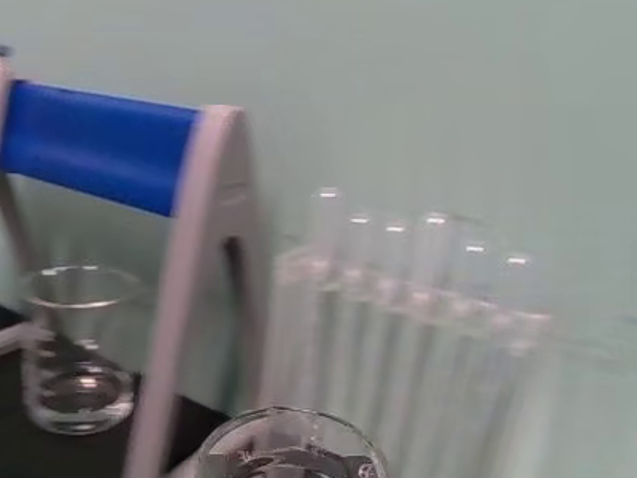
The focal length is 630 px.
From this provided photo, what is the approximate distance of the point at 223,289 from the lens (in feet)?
1.652

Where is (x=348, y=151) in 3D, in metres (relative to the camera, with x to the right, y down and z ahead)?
(0.019, -0.058, 0.428)

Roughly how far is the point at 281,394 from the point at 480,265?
0.160 meters

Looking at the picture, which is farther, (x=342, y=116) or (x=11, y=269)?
(x=11, y=269)

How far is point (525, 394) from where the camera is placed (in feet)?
1.308

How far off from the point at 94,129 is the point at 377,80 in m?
0.189

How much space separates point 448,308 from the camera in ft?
1.166

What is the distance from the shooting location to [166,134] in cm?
38.5

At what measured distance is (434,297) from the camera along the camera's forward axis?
361 mm

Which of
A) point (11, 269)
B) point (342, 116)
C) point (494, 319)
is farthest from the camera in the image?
point (11, 269)

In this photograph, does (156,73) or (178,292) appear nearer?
(178,292)

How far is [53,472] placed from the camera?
425mm

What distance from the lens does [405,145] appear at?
406 millimetres

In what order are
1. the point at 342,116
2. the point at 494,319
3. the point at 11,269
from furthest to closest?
the point at 11,269, the point at 342,116, the point at 494,319

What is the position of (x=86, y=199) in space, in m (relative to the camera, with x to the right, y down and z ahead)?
(-0.221, -0.038, 0.581)

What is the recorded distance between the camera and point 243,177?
38.8cm

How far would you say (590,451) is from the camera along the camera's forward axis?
385 mm

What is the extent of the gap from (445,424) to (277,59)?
276 millimetres

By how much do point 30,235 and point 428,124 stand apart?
44.6 cm

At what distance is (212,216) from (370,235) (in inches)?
3.70

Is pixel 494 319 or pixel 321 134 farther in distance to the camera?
pixel 321 134

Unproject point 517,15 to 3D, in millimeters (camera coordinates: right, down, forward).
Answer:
(107, -121, 360)

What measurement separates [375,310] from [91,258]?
31.1cm
